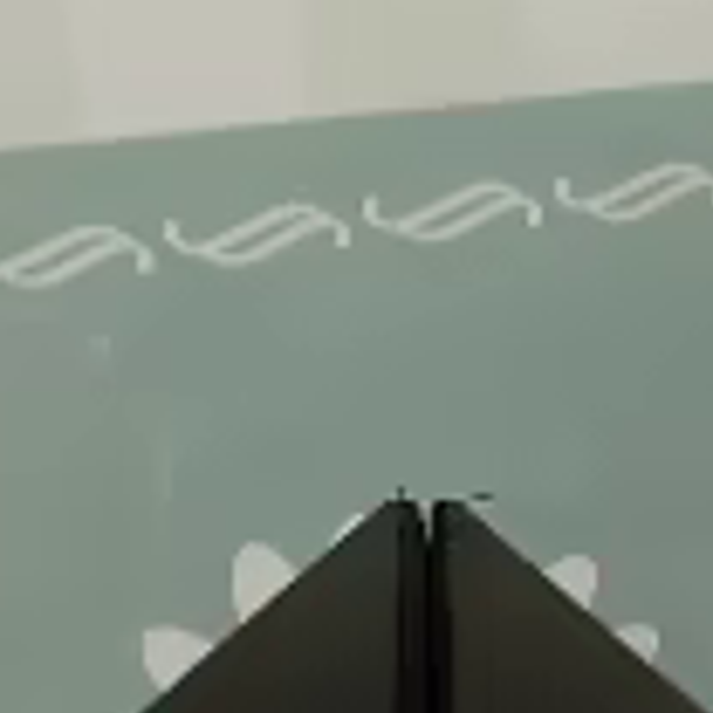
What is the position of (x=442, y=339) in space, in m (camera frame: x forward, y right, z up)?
(0.302, 0.016, 0.003)

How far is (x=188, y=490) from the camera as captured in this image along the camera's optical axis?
0.992ft

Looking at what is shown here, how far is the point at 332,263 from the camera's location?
29.6cm

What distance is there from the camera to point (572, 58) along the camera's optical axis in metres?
0.293

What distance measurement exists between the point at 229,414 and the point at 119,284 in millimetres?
31

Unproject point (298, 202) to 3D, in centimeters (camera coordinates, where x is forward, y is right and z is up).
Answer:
(29.3, -1.0, 2.7)

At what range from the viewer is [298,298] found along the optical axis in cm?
29.7

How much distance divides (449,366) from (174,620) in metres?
0.069

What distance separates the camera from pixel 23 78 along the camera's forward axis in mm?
283

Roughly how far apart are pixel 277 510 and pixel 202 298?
42 mm

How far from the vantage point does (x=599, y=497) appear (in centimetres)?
31.2

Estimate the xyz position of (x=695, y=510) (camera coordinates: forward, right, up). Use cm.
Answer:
(31.5, 6.5, -3.0)

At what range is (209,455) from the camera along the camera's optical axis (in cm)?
30.1

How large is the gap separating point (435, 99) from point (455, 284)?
0.111ft

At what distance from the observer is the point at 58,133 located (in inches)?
11.24

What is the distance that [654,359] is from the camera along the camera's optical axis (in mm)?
308

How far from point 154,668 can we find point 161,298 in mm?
70

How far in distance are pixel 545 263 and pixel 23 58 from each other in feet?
0.324
